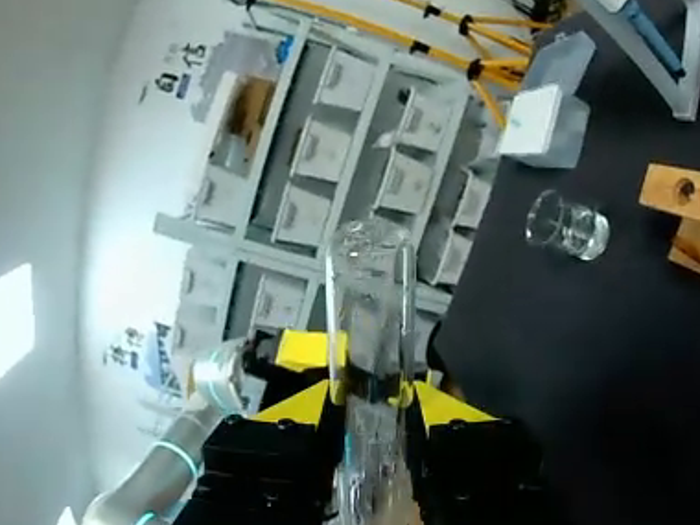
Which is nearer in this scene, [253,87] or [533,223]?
[533,223]

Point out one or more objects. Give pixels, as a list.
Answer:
- beaker [570, 225]

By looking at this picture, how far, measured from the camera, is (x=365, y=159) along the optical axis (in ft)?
6.696

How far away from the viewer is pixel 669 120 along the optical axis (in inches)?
11.51

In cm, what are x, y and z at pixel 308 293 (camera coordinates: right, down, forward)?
(-21.0, 15.8, 196.2)

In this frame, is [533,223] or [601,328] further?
[533,223]

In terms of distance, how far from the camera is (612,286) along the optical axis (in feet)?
1.162

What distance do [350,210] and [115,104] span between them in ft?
5.664

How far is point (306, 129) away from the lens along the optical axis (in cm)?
171.1

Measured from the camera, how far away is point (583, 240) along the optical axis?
372mm

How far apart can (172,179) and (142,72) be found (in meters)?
0.746

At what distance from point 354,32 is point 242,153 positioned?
3.138 feet

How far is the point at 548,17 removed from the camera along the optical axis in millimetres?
1875

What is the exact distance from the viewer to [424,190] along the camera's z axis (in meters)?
1.827

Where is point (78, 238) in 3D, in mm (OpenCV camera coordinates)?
(-1949, -144, 2287)

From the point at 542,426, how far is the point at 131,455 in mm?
3688

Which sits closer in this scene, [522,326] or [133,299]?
[522,326]

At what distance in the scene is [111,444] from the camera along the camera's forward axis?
281.4cm
